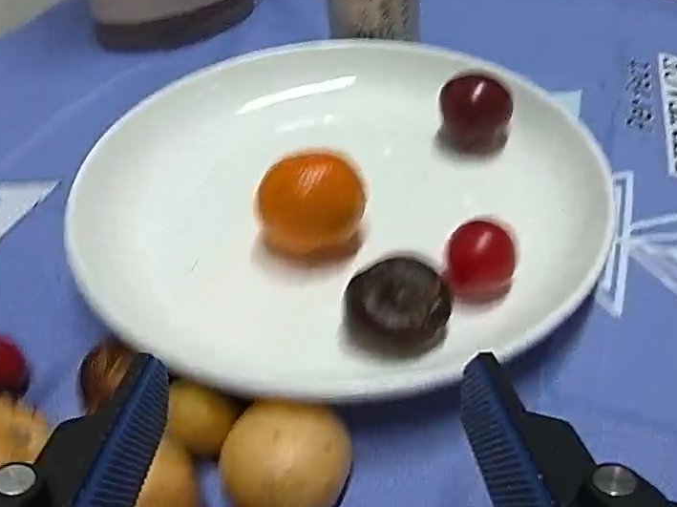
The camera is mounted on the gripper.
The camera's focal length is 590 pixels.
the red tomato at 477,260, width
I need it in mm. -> Maybe 27 millimetres.
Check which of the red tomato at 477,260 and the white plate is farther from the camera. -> It would be the white plate.
